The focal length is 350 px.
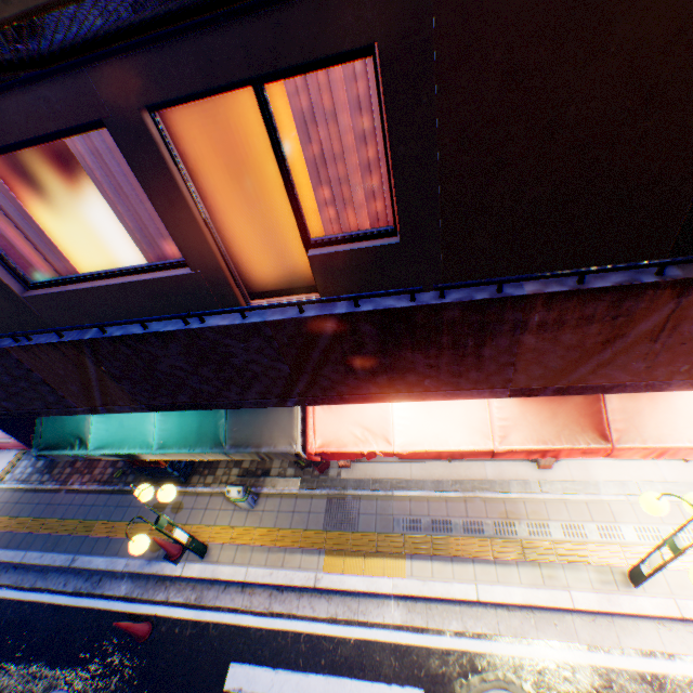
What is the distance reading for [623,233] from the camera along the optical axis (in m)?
3.39

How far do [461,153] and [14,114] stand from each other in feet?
13.6

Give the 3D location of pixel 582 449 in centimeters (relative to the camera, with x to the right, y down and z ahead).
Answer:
(290, 127, 426)

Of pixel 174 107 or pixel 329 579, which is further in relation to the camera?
pixel 329 579

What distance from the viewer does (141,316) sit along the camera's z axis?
4.92 meters

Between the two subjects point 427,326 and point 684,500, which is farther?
point 684,500

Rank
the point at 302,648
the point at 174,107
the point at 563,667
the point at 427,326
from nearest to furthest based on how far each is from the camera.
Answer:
the point at 427,326 → the point at 174,107 → the point at 563,667 → the point at 302,648

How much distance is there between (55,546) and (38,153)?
8328 millimetres

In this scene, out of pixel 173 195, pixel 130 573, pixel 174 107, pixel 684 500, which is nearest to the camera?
pixel 174 107

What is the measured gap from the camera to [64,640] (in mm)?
6590

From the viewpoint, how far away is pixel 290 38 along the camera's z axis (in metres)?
2.65

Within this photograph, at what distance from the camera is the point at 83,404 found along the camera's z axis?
4.19 metres

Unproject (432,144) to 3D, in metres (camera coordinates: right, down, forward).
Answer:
(0.76, -1.77, 3.04)

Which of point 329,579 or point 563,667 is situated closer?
point 563,667

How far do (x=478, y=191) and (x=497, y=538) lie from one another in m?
5.78

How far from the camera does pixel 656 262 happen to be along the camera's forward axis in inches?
88.0

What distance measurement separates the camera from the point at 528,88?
2697mm

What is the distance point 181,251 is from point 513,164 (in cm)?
362

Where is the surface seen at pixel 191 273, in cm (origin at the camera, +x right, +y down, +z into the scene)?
(-193, -91, 429)

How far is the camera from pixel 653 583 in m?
5.25

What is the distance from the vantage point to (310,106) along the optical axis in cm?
324

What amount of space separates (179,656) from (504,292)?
7.89 m

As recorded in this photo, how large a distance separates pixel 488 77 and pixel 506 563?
6712mm
